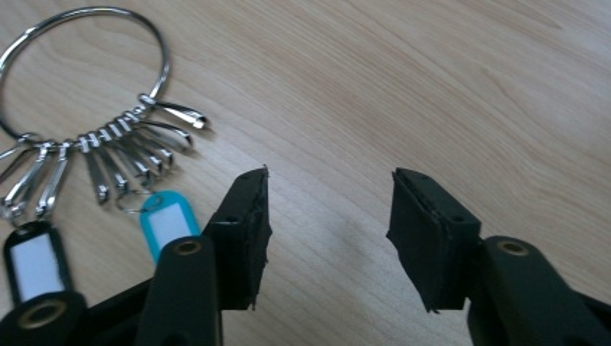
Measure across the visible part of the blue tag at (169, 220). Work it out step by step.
Actual size ~ 2.1 cm
Edge pixels: (145, 231), (191, 211)
Size in pixels = sqrt((191 - 145)**2 + (231 - 211)**2) = 50 px
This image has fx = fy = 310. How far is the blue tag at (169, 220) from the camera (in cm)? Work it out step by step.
Distance from the camera = focal length * actual size / size in pixels = 310 * 2.1 / 50 = 13.0 cm
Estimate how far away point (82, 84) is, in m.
0.159
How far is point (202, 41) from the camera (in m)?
0.172
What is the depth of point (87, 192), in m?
0.141
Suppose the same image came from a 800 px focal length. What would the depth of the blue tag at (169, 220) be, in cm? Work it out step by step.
Distance from the camera = focal length * actual size / size in pixels = 800 * 2.1 / 50 = 33.6 cm
